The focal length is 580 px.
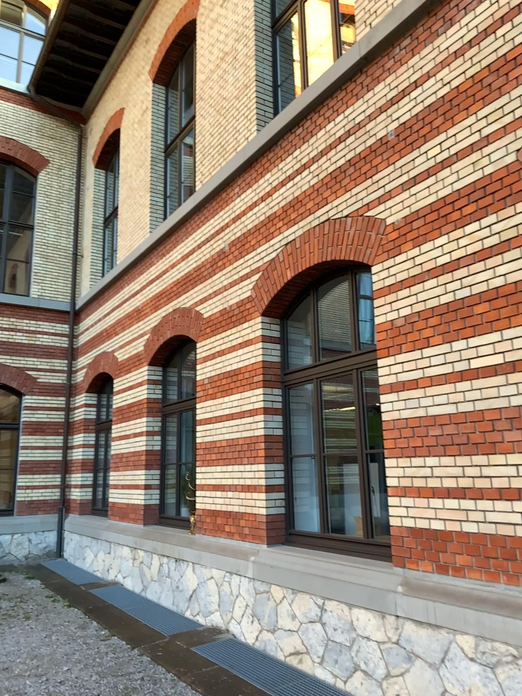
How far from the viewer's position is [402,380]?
171 inches

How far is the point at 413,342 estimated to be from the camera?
431 centimetres

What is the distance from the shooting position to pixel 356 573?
4484 millimetres

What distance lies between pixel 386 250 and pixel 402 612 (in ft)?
8.78

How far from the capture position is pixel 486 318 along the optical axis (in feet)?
12.4

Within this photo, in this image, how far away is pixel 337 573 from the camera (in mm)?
4613

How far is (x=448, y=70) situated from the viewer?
4.29m

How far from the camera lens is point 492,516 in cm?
361

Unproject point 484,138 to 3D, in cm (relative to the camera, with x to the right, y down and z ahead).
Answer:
(153, -138, 394)

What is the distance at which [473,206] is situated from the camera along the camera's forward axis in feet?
13.0

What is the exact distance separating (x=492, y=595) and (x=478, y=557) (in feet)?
0.78

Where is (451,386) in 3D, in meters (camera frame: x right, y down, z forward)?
(1.31, 0.31, 3.96)

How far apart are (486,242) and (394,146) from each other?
1294 millimetres

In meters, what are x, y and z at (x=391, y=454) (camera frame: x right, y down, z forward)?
(0.99, 0.86, 4.36)

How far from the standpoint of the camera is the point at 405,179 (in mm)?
4535
